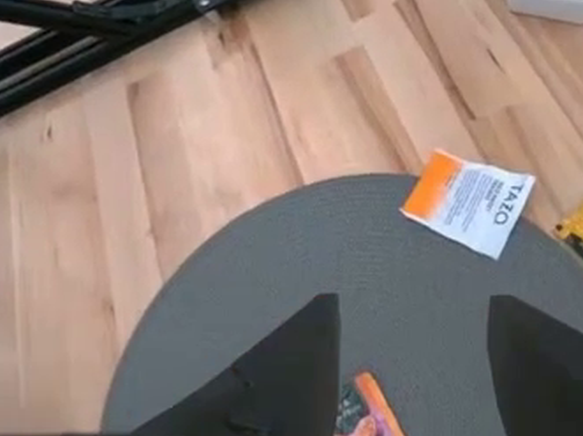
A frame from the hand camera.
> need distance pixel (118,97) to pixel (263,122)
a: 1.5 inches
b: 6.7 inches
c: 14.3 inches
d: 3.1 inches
b
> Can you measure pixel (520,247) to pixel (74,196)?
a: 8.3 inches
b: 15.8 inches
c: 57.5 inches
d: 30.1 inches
b
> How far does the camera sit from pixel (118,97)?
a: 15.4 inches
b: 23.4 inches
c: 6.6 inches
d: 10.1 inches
b
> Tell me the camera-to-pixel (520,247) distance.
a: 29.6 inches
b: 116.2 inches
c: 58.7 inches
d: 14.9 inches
d
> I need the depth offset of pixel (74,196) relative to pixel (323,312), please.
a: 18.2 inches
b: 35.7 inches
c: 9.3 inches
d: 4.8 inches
a
